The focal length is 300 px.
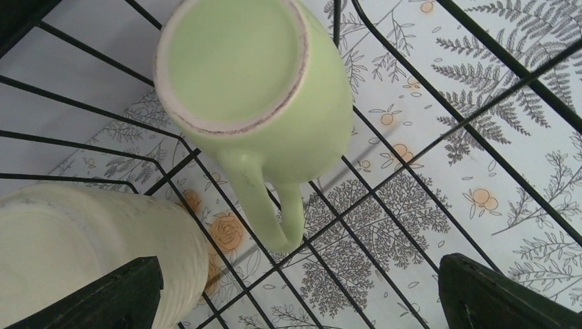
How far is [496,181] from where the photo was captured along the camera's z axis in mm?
194

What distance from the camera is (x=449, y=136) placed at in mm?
202

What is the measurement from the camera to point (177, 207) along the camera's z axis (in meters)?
0.20

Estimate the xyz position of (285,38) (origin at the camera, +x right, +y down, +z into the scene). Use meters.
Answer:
(-0.002, -0.041, 0.097)

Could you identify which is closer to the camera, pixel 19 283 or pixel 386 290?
pixel 19 283

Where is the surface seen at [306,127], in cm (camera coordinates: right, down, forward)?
(0.5, -1.3, 10.9)

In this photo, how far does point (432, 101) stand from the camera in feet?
0.68

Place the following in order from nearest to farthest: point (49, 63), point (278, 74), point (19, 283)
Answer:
point (278, 74) → point (19, 283) → point (49, 63)

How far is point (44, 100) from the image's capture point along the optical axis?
199mm

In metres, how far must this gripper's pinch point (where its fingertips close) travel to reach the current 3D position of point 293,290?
0.13

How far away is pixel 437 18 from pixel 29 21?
0.757ft

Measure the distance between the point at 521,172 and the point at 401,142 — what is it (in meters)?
0.08

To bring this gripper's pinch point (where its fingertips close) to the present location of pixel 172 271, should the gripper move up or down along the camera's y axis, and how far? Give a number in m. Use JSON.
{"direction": "down", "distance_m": 0.021}

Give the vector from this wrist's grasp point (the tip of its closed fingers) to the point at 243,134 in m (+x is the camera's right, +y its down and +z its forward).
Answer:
(-0.018, -0.044, 0.003)

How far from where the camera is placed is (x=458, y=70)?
0.675 ft

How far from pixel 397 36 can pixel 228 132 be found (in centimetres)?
17.5

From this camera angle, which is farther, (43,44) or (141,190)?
(141,190)

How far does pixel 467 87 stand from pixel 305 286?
17.9 cm

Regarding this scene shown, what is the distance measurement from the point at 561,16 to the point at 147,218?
0.29 metres

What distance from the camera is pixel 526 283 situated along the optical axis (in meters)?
0.18

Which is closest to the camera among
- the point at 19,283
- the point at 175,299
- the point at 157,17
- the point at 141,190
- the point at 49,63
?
the point at 19,283

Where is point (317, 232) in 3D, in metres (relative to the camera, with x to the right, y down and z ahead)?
(0.018, 0.049, 0.213)

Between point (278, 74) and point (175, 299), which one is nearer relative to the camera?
point (278, 74)

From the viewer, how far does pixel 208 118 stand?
10.0 cm

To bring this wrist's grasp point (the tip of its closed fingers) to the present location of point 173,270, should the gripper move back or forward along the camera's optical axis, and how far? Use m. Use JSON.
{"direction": "forward", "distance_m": 0.059}

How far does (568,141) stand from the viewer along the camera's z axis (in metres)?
0.19

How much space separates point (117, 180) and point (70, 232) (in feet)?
0.43
